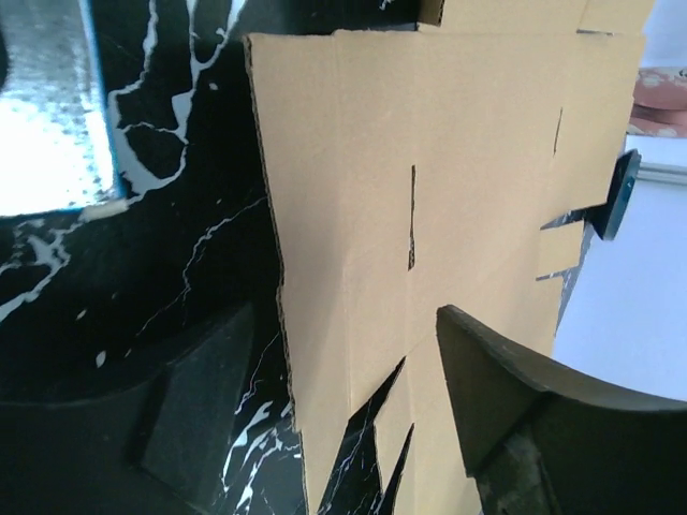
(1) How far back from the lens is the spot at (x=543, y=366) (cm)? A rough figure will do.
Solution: Around 9 cm.
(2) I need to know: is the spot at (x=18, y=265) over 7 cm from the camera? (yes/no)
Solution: yes
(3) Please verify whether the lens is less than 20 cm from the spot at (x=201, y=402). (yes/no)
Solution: yes
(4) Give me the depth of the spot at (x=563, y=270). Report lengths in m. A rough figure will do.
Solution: Its depth is about 0.48 m.
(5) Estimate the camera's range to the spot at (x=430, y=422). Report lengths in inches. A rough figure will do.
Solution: About 12 in from the camera.
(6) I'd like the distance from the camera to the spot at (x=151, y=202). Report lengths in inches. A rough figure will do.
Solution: 5 in.
